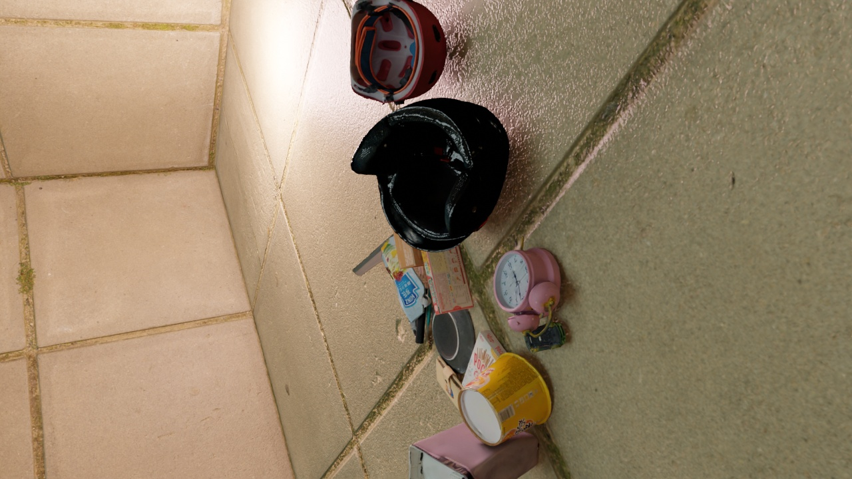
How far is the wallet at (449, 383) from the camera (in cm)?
131.5
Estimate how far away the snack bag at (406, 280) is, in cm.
139.7
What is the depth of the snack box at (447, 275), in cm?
123.0
